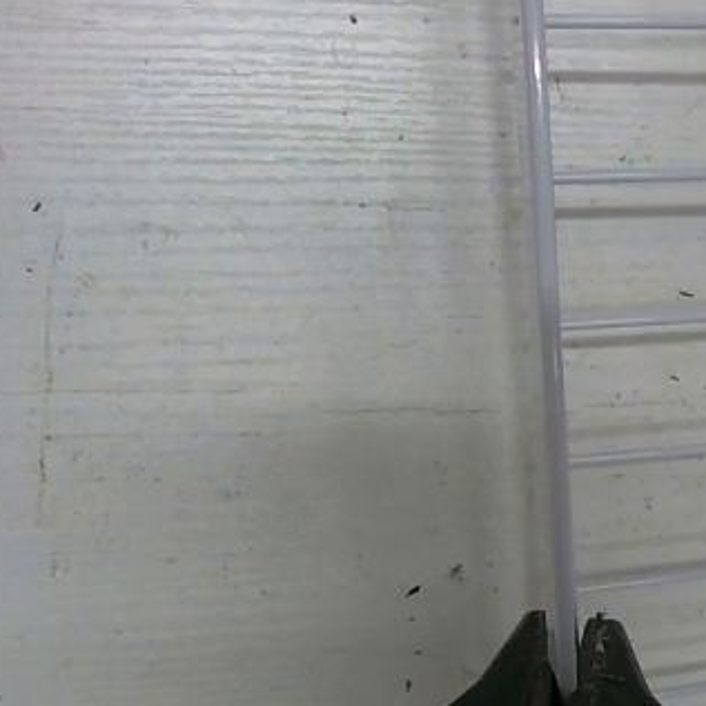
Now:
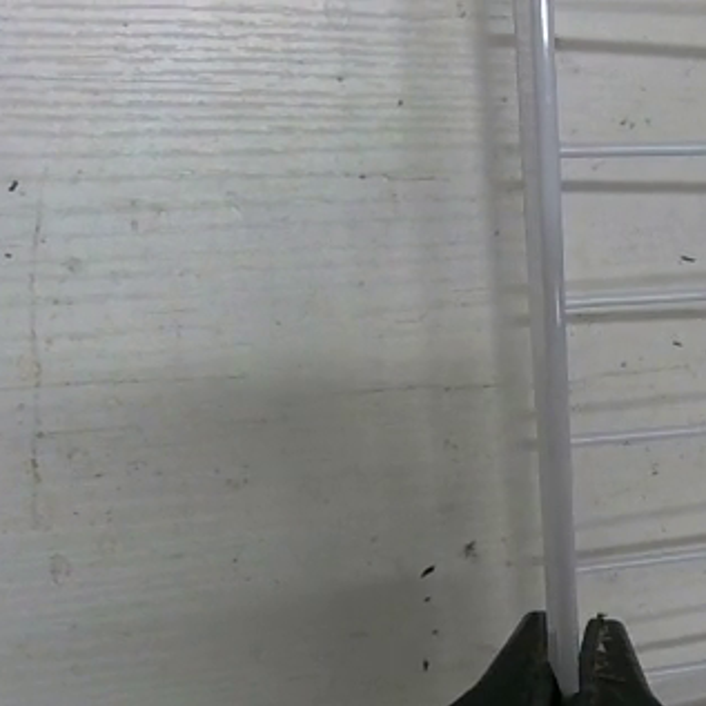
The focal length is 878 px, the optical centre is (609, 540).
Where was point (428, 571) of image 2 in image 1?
[414, 591]
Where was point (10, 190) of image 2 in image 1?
[34, 210]
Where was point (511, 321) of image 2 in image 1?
[506, 348]
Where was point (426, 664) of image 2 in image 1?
[408, 684]
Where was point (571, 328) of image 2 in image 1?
[566, 356]
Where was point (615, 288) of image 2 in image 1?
[611, 319]
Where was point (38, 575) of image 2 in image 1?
[39, 570]
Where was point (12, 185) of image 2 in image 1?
[36, 206]
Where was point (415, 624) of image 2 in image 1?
[399, 643]
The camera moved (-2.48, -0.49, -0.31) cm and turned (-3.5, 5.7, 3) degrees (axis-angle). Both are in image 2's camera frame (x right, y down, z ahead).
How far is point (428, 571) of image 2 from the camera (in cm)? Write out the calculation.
Match in image 1: (414, 591)
Lens distortion: small
Corrected for the turn = (414, 591) rotated by (3.5, -5.7, -3) degrees = (322, 551)
Parallax in x = 322 − 428 = -106 px
Pixels from centre = 322 − 609 = -287 px
Depth = (focal length × move right − pixels from centre × move ahead) / parallax = (878 × (-2.48) − (-287) × (-0.31)) / (-106) = (-2177.44 − 88.97) / (-106) = -2266.41 / (-106) = 21.4 cm
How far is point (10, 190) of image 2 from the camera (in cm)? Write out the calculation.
Match in image 1: (34, 210)
Lens distortion: too large to triangulate
Estimated depth ≈ 16.2 cm
